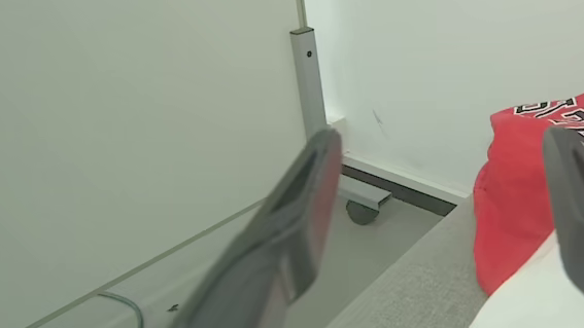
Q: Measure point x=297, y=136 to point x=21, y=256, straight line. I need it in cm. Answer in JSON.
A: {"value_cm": 44.8}
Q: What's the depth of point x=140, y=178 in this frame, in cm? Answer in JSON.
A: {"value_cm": 83.4}
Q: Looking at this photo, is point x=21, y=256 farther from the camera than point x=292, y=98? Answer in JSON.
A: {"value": false}
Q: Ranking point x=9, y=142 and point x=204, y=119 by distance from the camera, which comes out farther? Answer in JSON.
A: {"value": "point x=204, y=119"}
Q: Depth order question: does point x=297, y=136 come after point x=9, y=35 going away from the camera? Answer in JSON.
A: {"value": true}
